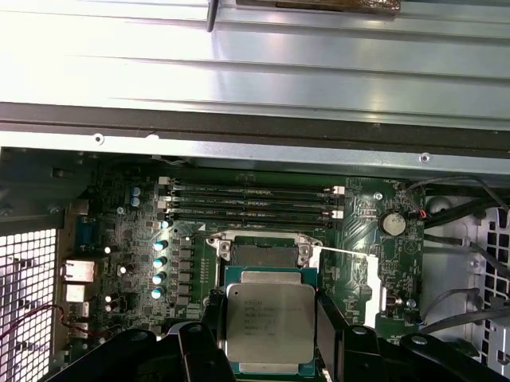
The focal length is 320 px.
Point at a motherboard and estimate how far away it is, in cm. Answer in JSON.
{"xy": [162, 232], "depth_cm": 28.2}
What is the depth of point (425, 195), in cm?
29.9
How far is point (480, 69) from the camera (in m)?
0.305
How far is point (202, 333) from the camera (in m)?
0.104
